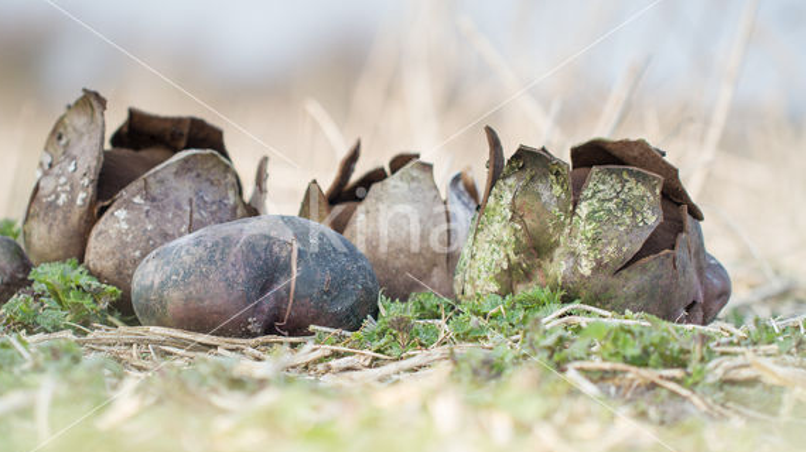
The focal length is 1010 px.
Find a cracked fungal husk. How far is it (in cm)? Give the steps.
Location: (594, 233)
Endpoints: (481, 208), (724, 270)
Apparent span = sqrt((724 - 481)^2 + (270 - 208)^2) = 251 px
Physical span: about 9.0 cm
Depth = focal length * physical span / apparent span = 1010 * 9.0 / 251 = 36.2 cm
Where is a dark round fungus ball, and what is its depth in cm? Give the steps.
Location: (256, 278)
Endpoints: (132, 287), (375, 276)
Apparent span = sqrt((375 - 132)^2 + (287 - 276)^2) = 243 px
Physical span: about 8.8 cm
Depth = focal length * physical span / apparent span = 1010 * 8.8 / 243 = 36.6 cm
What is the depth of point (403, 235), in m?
0.426
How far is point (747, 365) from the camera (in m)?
0.281
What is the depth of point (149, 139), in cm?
45.8
